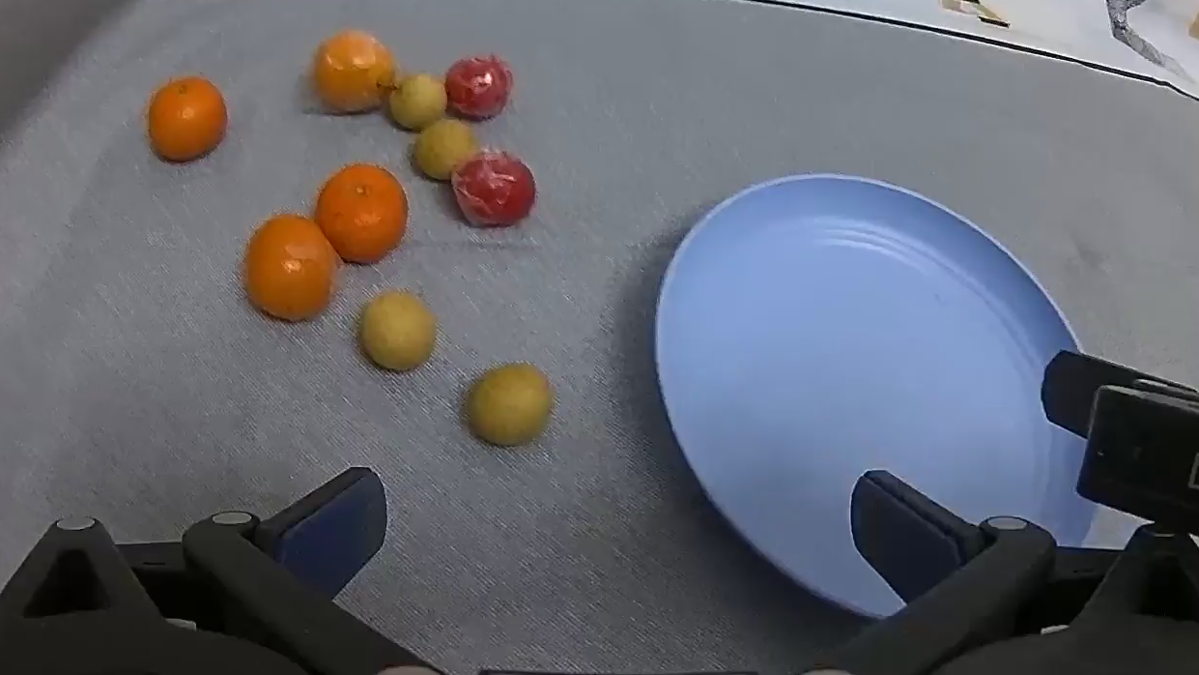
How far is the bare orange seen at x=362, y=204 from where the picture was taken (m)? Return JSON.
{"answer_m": 0.255}
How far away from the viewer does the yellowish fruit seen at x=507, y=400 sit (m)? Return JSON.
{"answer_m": 0.228}
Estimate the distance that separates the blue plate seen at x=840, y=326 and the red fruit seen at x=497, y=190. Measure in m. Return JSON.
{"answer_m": 0.150}
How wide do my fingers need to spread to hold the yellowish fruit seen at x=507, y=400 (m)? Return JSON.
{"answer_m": 0.029}
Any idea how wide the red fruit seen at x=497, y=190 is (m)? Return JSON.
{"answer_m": 0.034}
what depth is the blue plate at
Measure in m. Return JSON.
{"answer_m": 0.289}
